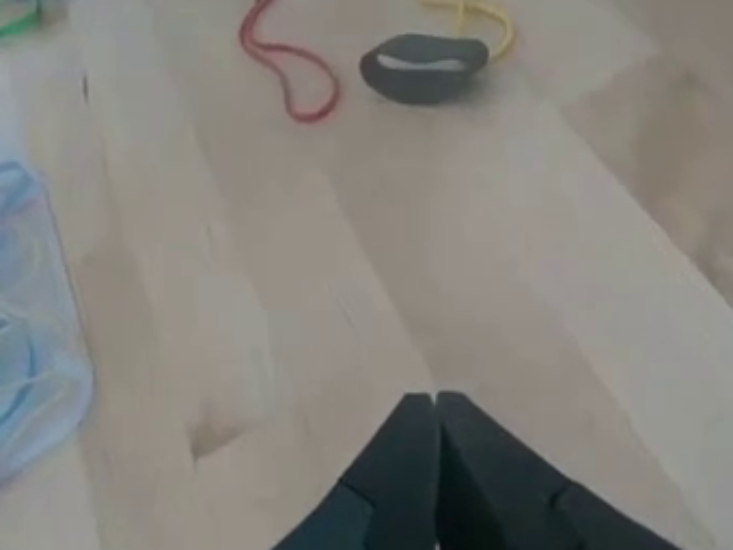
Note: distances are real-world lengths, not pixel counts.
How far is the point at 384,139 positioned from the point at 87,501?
191mm

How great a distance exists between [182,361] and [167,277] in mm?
45

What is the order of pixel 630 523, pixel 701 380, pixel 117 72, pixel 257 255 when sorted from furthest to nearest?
pixel 117 72, pixel 257 255, pixel 701 380, pixel 630 523

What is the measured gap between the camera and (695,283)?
0.225 meters

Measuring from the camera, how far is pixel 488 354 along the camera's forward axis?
239 millimetres

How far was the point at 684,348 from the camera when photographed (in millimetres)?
216

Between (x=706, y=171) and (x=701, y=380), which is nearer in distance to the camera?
(x=701, y=380)

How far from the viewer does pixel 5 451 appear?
0.941 feet

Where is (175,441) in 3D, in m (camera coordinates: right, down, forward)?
(-0.073, 0.064, 0.267)

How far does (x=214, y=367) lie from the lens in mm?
277

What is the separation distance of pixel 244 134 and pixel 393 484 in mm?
289

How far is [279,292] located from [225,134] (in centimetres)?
10.2

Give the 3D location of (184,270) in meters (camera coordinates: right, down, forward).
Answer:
(-0.080, -0.002, 0.310)

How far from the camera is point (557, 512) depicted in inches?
2.61

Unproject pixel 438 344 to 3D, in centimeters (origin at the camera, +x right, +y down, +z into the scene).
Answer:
(2.6, 2.5, 24.8)

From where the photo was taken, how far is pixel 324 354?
26.2 cm

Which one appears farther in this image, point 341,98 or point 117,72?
point 117,72

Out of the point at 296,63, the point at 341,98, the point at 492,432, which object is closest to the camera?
the point at 492,432

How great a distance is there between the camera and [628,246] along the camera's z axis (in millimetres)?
240

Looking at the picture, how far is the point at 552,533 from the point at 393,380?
0.606 ft

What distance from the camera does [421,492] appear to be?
0.070m

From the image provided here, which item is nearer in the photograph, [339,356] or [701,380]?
[701,380]

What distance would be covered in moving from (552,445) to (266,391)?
0.353ft
